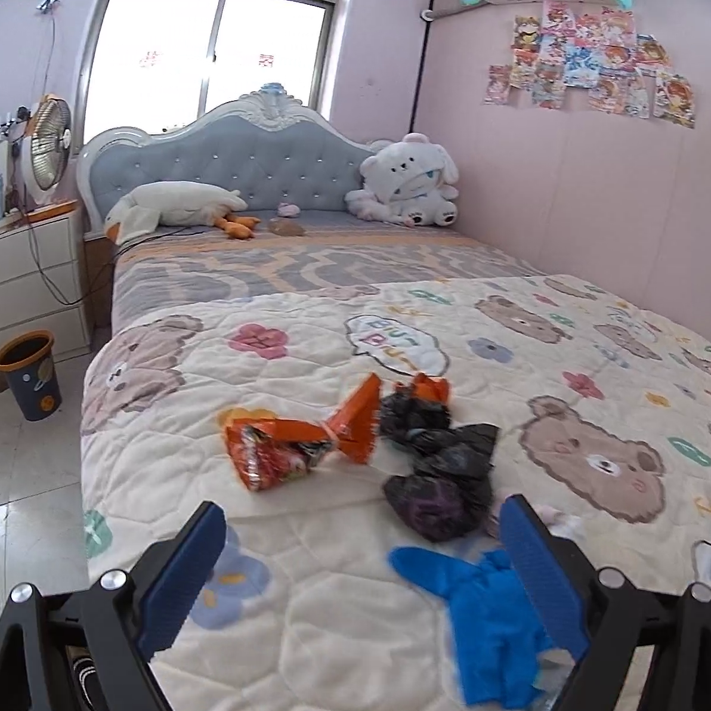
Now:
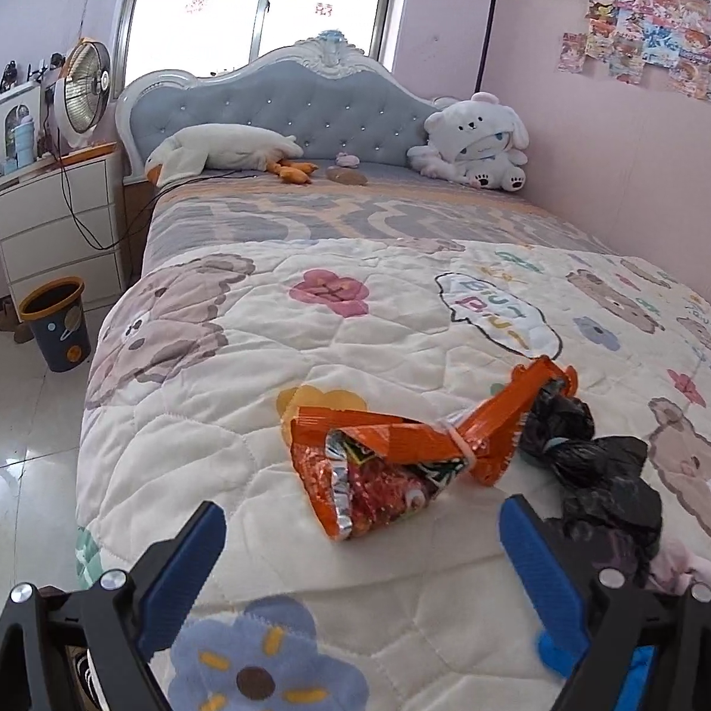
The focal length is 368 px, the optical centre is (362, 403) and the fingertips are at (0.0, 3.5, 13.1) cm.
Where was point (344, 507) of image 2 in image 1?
[254, 469]
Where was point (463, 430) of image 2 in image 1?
[329, 423]
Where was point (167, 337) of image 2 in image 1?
[142, 380]
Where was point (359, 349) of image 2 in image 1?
[277, 381]
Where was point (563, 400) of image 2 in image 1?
[420, 401]
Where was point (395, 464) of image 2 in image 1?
[282, 442]
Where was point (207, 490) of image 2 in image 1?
[176, 471]
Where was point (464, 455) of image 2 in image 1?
[329, 437]
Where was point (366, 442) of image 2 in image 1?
[264, 429]
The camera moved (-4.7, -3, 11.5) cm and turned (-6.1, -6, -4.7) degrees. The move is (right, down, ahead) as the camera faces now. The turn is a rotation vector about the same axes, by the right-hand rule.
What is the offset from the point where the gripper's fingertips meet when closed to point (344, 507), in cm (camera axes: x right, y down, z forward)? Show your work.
In image 1: (254, 469)
Lens distortion: small
Without the rotation = (254, 469) rotated by (6.1, 6, 4.7) degrees = (293, 421)
Shift in y = 421 - 507 = -86 px
Pixels from centre = 421 - 403 = 18 px
Depth = (focal length * move down - pixels from centre * move ahead) / shift = (368 * (-3) - 18 * 11.5) / (-86) = (-1104 - 207) / (-86) = -1311 / (-86) = 15.2 cm
Right of the camera = (x - centre x) * depth / focal length = (344 - 362) * 15.2 / 368 = -0.7 cm
Down from the camera = (y - centre y) * depth / focal length = (507 - 403) * 15.2 / 368 = 4.3 cm
Offset = (right, down, depth) - fingertips = (-0.7, 4.3, 15.2) - (0.0, 3.5, 13.1) = (-0.7, 0.8, 2.1) cm
Between the fingers? no
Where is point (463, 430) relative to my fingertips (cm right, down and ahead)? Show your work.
In image 1: (329, 423)
Lens distortion: small
Without the rotation = (329, 423) rotated by (6.1, 6, 4.7) degrees = (368, 383)
Shift in x = 368 - 463 = -95 px
Pixels from centre = 368 - 362 = 6 px
Depth = (focal length * move right - pixels from centre * move ahead) / shift = (368 * (-4.7) - 6 * 11.5) / (-95) = (-1729.6 - 69) / (-95) = -1798.6 / (-95) = 18.9 cm
Right of the camera = (x - centre x) * depth / focal length = (463 - 362) * 18.9 / 368 = 5.2 cm
Down from the camera = (y - centre y) * depth / focal length = (430 - 403) * 18.9 / 368 = 1.4 cm
Offset = (right, down, depth) - fingertips = (5.2, 1.4, 18.9) - (0.0, 3.5, 13.1) = (5.2, -2.1, 5.8) cm
Between the fingers? no
